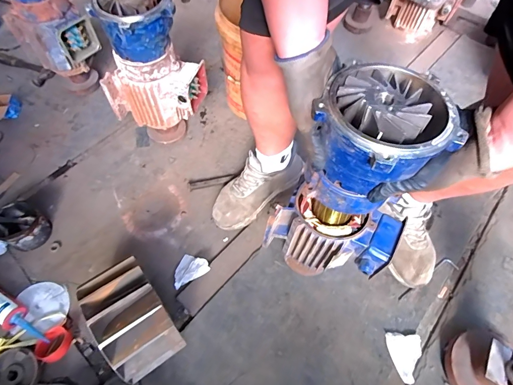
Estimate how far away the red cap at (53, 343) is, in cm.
73.0
